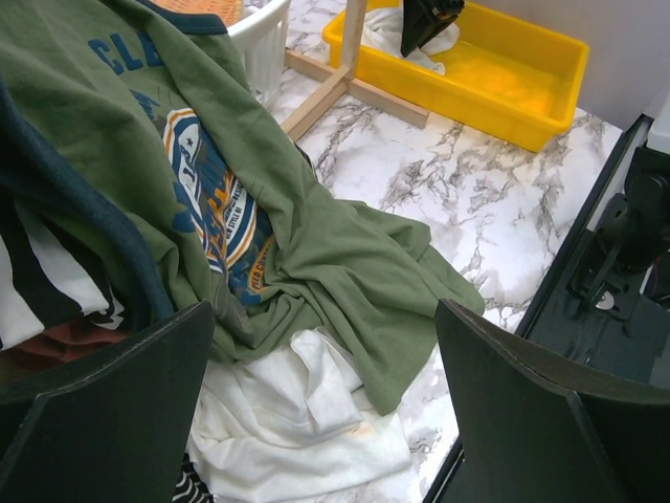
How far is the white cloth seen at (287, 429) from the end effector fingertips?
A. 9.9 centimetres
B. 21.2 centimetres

B

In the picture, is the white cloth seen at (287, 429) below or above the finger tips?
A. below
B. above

A

